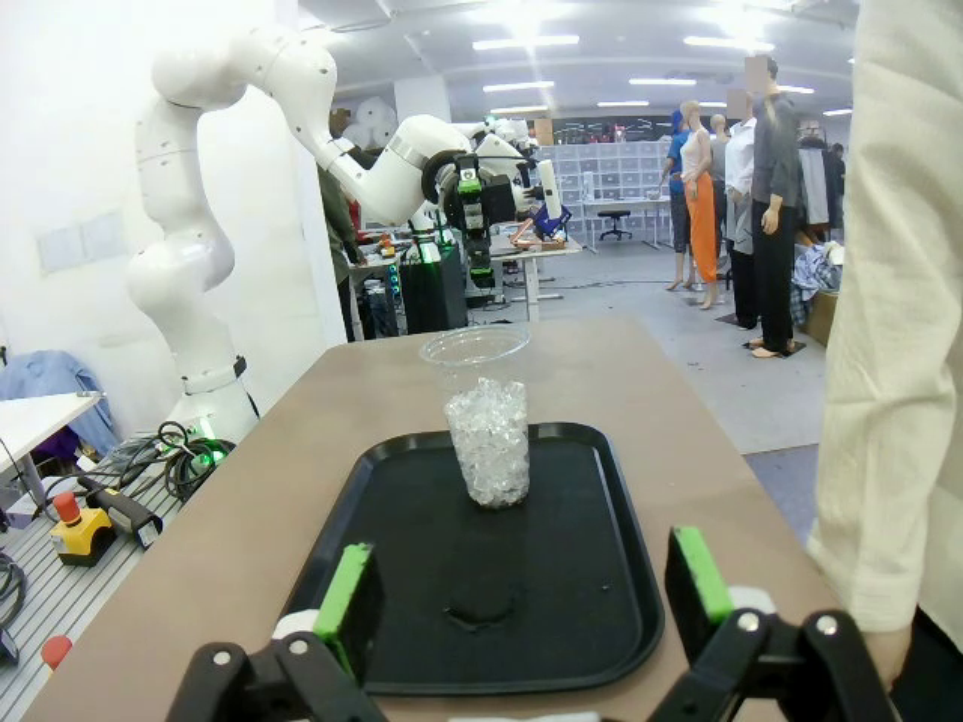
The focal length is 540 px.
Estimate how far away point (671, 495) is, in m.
0.46
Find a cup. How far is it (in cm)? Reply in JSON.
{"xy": [485, 421], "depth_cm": 43.1}
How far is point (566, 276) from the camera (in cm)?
532.6
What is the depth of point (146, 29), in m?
1.50
